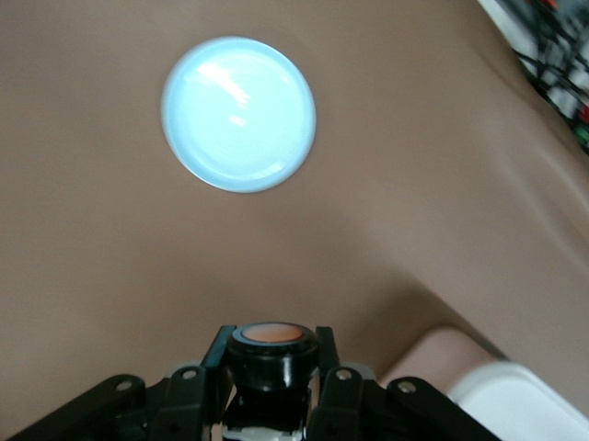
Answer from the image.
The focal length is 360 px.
camera range to the blue plate seen at 238,115 (centimeters): 45.9
width of the blue plate seen at 238,115 in scene (centimeters): 19.3
distance camera to the box seen at 529,400 (centimeters): 42.3
